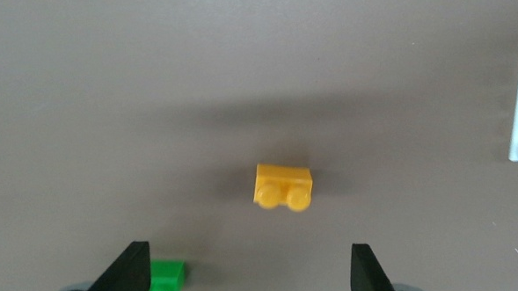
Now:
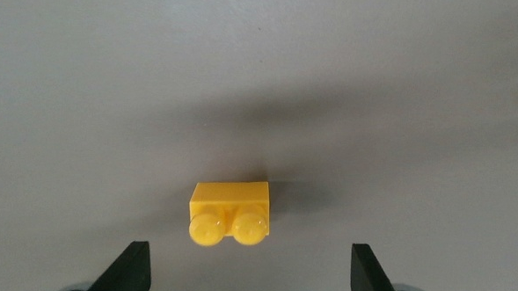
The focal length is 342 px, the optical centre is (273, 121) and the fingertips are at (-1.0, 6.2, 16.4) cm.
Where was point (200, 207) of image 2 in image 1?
[265, 180]
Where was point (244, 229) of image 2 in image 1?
[295, 198]
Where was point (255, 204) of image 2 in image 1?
[303, 183]
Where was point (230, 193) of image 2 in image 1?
[285, 173]
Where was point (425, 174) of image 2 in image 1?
[423, 175]
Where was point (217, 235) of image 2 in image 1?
[276, 200]
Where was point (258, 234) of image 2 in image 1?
[304, 203]
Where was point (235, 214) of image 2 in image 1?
[288, 188]
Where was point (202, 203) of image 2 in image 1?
[266, 178]
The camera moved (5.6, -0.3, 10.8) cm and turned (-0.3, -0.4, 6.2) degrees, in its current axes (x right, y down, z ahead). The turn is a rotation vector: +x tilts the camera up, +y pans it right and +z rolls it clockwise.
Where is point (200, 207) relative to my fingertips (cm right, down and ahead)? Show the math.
Same point in image 1: (265, 180)
Lens distortion: small
Without the rotation = (265, 180) rotated by (0.3, 0.4, -6.2) degrees = (274, 179)
Shift in x = 274 - 200 = 74 px
Pixels from centre = 274 - 273 = 1 px
Depth = (focal length * move right - pixels from centre * move ahead) / shift = (342 * 5.6 - 1 * 10.8) / 74 = (1915.2 - 10.8) / 74 = 1904.4 / 74 = 25.7 cm
Right of the camera = (x - centre x) * depth / focal length = (200 - 273) * 25.7 / 342 = -5.5 cm
Down from the camera = (y - centre y) * depth / focal length = (207 - 121) * 25.7 / 342 = 6.5 cm
Offset = (right, down, depth) - fingertips = (-5.5, 6.5, 25.7) - (-1.0, 6.2, 16.4) = (-4.5, 0.3, 9.3) cm
Is that point where the fingertips would close? no
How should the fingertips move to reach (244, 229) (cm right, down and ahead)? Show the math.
Same point in image 1: (295, 198)
Lens distortion: small
Without the rotation = (295, 198) rotated by (0.3, 0.4, -6.2) degrees = (305, 193)
Shift in x = 305 - 244 = 61 px
Pixels from centre = 305 - 273 = 32 px
Depth = (focal length * move right - pixels from centre * move ahead) / shift = (342 * 5.6 - 32 * 10.8) / 61 = (1915.2 - 345.6) / 61 = 1569.6 / 61 = 25.7 cm
Right of the camera = (x - centre x) * depth / focal length = (244 - 273) * 25.7 / 342 = -2.2 cm
Down from the camera = (y - centre y) * depth / focal length = (229 - 121) * 25.7 / 342 = 8.1 cm
Offset = (right, down, depth) - fingertips = (-2.2, 8.1, 25.7) - (-1.0, 6.2, 16.4) = (-1.2, 1.9, 9.3) cm
Is that point where the fingertips would close? no
